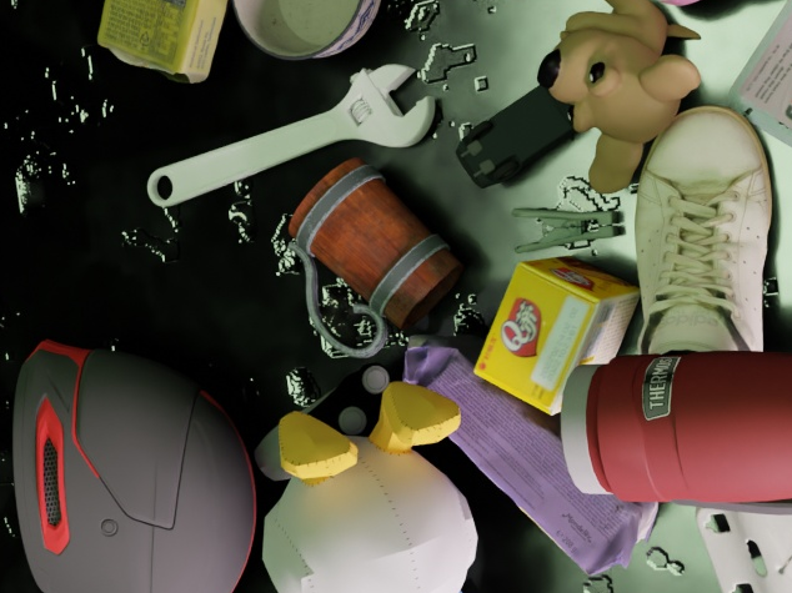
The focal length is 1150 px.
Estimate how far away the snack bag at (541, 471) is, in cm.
79.3
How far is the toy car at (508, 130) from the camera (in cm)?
80.7
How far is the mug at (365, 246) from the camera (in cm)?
84.7
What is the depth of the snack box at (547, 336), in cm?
77.1
